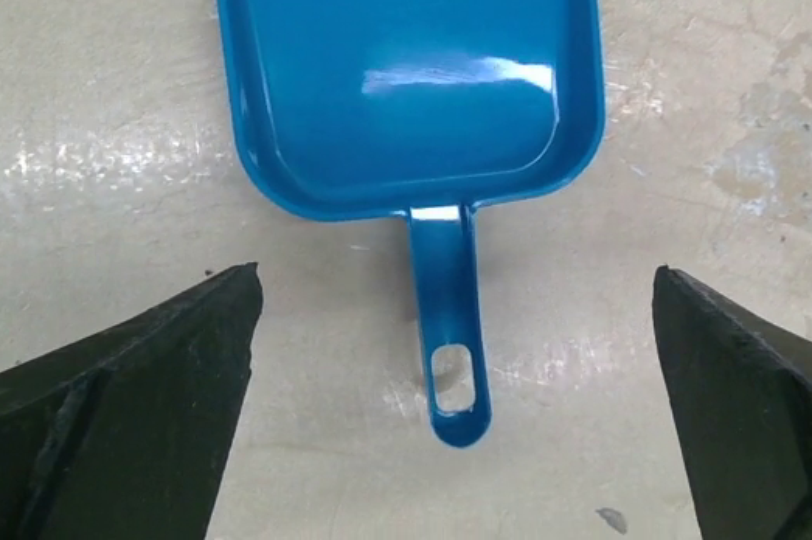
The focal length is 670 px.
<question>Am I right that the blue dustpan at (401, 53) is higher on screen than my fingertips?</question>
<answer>yes</answer>
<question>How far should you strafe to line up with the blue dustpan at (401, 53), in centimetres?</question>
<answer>2.2 centimetres to the left</answer>
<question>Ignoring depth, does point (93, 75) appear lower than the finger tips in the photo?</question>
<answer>no</answer>
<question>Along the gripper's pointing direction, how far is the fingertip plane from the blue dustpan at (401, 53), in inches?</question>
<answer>3.9 inches</answer>
